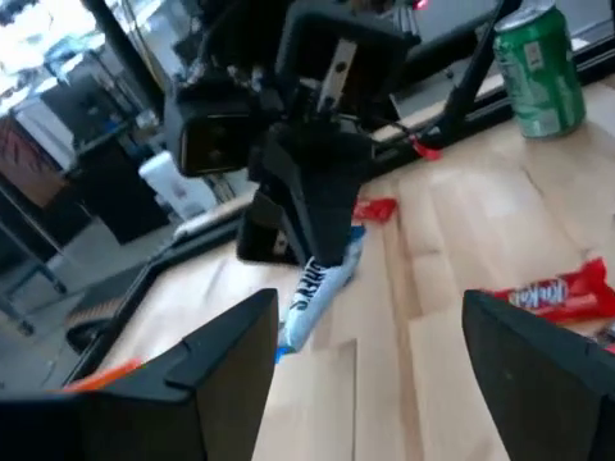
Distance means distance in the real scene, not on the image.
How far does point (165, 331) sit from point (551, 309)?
43.3 centimetres

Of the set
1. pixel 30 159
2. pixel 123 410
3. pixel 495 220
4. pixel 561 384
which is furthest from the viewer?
pixel 30 159

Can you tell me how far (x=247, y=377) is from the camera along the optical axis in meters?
0.08

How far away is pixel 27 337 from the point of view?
12.792 ft

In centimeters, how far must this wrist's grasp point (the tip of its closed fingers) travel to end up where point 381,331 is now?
23.0

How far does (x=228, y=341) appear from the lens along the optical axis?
0.246 feet

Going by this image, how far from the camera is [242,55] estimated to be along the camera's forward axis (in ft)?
0.90

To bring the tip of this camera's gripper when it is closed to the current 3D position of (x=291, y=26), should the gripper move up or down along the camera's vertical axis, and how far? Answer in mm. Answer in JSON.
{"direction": "up", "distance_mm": 116}

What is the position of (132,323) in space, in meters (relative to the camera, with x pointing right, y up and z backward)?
(-0.242, -0.130, -0.591)

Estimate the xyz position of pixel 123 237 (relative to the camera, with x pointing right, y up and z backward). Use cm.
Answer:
(-200.9, -7.8, -468.1)

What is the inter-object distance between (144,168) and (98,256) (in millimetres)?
1674

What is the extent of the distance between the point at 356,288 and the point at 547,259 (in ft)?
0.54

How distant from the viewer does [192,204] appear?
4097 mm

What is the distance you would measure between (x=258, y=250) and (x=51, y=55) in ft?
16.32

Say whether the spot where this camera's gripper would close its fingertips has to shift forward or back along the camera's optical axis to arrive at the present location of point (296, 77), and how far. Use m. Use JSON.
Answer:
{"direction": "forward", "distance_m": 0.109}

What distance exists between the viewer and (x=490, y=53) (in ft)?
1.55

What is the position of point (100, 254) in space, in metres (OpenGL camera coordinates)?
(-2.413, -0.279, -5.003)

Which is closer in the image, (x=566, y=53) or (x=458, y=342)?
(x=458, y=342)

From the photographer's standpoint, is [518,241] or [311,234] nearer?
[311,234]

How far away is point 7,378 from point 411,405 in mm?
4040

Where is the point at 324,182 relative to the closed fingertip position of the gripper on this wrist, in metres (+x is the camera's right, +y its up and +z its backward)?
(-0.007, 0.046, -0.118)

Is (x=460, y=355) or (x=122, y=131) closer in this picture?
(x=460, y=355)

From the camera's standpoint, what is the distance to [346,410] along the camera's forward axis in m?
0.28

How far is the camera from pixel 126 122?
4.32 meters

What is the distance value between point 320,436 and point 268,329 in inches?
8.65

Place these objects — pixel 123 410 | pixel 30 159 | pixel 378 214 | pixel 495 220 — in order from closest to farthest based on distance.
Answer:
1. pixel 123 410
2. pixel 495 220
3. pixel 378 214
4. pixel 30 159

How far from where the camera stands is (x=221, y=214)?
73.9 centimetres
